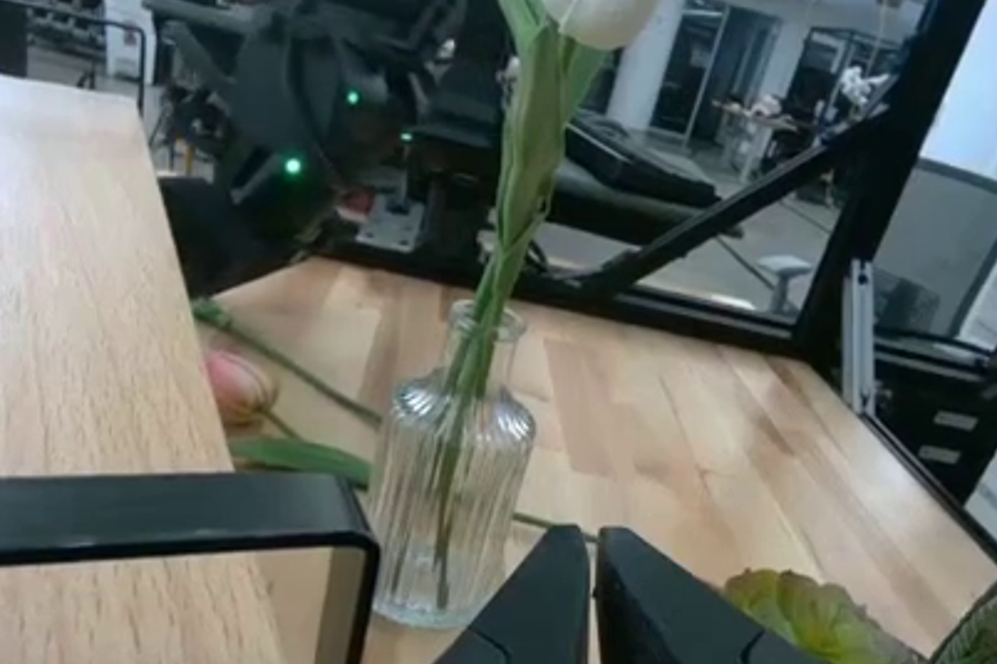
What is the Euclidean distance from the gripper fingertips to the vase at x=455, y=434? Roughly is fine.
I'd put it at 21 cm.
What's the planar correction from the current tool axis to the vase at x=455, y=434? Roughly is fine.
Shift 4 cm left and 6 cm down.
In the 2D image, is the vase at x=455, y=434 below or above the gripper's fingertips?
The vase at x=455, y=434 appears above the gripper's fingertips in the 2D image.
